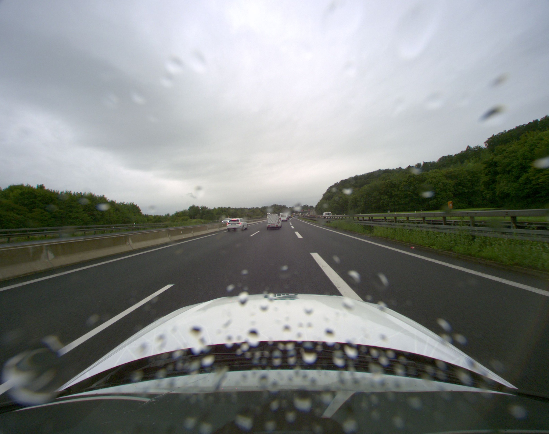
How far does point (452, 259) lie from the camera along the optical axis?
6.81 meters

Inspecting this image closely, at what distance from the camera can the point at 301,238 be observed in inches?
542

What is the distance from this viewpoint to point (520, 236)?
17.9 ft

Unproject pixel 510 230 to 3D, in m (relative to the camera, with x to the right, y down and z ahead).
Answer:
(6.73, 0.41, 5.95)

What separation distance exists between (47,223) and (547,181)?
93114 mm

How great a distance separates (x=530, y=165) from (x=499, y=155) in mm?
8924

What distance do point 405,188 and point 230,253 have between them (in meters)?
88.5

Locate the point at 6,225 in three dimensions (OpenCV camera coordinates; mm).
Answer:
(-51353, 1756, 38723)

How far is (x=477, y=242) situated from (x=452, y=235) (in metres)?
0.93

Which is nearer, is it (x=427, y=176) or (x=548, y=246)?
(x=548, y=246)

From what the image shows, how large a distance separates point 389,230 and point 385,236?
427 mm

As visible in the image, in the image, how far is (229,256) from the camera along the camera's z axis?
8.06m

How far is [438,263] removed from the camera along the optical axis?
629 centimetres

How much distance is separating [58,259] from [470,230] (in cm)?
1453

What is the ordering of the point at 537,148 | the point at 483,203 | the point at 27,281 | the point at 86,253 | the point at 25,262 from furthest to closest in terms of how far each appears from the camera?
the point at 483,203, the point at 537,148, the point at 86,253, the point at 25,262, the point at 27,281

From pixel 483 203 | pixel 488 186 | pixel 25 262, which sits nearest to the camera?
pixel 25 262

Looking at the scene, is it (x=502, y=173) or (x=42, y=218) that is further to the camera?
(x=42, y=218)

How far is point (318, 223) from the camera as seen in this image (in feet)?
123

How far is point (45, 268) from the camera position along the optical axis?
6441mm

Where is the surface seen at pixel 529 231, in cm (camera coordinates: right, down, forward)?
(695, 42, 568)

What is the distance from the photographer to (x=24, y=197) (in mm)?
46048

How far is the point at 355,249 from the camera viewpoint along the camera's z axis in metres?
9.16

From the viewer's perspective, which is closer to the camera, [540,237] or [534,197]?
[540,237]
